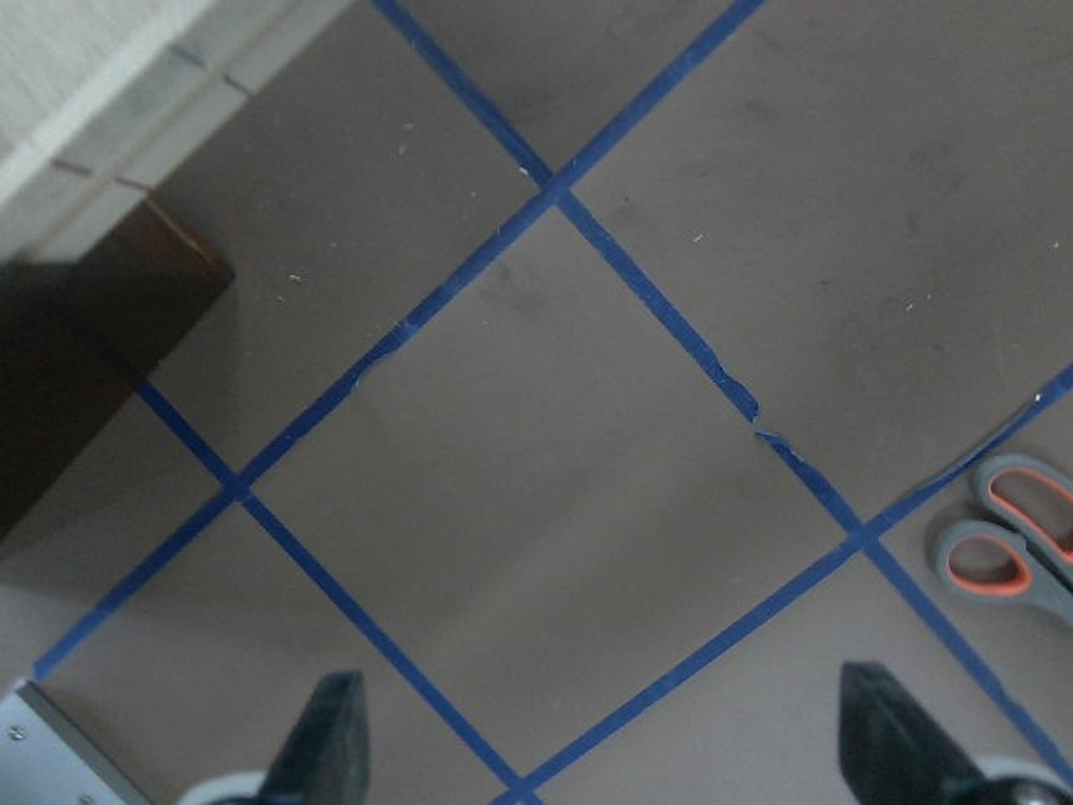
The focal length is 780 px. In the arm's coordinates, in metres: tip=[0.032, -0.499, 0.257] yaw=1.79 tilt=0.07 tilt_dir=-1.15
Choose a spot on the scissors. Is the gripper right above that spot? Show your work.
Scissors: pixel (1036, 571)
Spot straight below the gripper: (600, 457)
Offset right in the picture ≈ 0.218 m
Offset up in the picture ≈ -0.058 m
Picture right, in the arm's axes = (cos(yaw), sin(yaw)) = (cos(1.79), sin(1.79)) = (-0.217, 0.976)
Picture up, in the arm's axes = (-sin(yaw), cos(yaw)) = (-0.976, -0.217)
Move = offset right × picture right + offset up × picture up = 0.218 × (-0.217, 0.976) + (-0.058) × (-0.976, -0.217) = (0.009, 0.225) m
Goal = tip + move = (0.032, -0.499) + (0.009, 0.225) = (0.041, -0.274) m
Distance to move = √(0.009² + 0.225²) = 0.225 m
Lined up (within 0.02 m)? 0.225 ≥ 0.02, so no
